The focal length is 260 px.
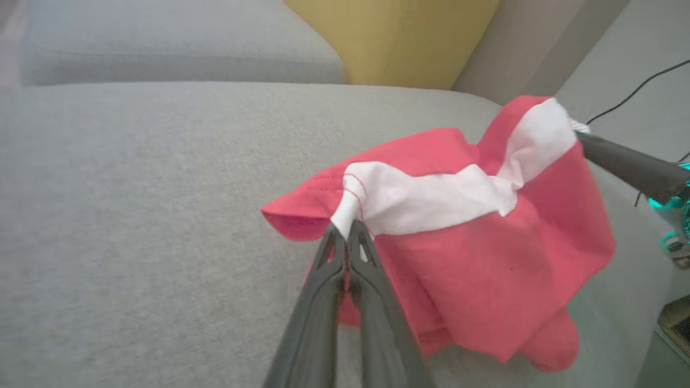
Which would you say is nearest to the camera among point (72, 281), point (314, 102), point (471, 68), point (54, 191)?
point (72, 281)

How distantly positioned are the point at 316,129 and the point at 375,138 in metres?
0.067

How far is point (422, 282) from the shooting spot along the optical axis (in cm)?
12.0

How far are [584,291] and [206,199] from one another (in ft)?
1.127

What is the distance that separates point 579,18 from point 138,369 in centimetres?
89.2

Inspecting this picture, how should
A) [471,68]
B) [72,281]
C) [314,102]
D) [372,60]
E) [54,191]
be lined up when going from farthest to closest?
[471,68]
[372,60]
[314,102]
[54,191]
[72,281]

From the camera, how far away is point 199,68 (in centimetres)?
42.8

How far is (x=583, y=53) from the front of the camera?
2.273 feet

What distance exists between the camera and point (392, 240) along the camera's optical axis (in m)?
0.113

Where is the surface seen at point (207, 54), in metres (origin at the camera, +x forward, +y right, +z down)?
(0.431, -0.230, -0.254)

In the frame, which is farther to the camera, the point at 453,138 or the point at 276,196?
the point at 276,196

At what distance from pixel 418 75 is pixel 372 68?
0.118m

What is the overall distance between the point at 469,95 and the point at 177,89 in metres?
0.552

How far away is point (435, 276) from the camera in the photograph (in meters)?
0.112

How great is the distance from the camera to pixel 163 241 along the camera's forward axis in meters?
0.151

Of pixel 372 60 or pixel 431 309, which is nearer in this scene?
pixel 431 309

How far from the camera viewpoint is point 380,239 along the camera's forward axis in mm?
114

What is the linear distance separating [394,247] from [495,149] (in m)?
0.138

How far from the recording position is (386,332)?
0.061 metres

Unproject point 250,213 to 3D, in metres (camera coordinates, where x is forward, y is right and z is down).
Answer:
(0.180, -0.065, 0.006)

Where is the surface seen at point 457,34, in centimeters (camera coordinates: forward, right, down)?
(60.1, 26.2, -40.0)

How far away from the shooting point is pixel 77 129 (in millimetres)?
191

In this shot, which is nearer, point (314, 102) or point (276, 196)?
point (276, 196)
